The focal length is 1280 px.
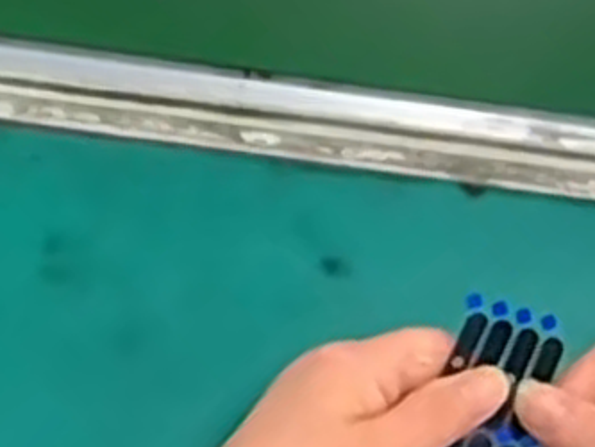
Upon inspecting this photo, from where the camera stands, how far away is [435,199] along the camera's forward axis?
0.533 metres

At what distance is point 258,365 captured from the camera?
49.0 cm

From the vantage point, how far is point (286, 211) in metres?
0.520

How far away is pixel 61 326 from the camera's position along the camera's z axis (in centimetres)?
48.0

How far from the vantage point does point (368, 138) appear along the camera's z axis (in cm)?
54.3

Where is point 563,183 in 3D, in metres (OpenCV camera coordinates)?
(0.111, -0.016, 0.544)

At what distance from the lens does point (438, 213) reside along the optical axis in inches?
20.90

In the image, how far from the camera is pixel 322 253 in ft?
1.689

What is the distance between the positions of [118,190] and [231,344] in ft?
0.259

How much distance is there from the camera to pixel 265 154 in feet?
1.750

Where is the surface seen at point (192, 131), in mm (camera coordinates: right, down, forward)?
(-44, -38, 535)

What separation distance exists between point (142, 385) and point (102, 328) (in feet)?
0.088

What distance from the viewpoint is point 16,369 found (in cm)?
47.1

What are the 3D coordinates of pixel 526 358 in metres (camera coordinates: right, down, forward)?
(0.077, 0.045, 0.432)

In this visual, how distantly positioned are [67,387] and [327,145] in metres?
0.152
